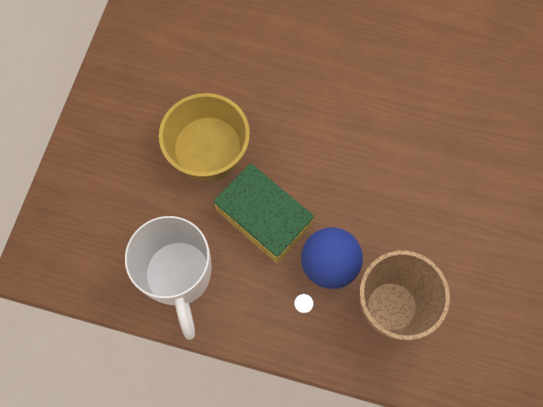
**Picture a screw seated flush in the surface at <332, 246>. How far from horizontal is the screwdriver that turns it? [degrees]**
81

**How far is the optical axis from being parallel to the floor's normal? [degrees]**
19

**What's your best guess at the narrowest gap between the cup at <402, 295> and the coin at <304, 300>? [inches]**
2.2

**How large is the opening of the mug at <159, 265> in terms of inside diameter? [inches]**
3.2

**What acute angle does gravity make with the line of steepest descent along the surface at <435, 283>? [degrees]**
7

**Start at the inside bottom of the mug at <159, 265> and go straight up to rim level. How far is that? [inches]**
3.1

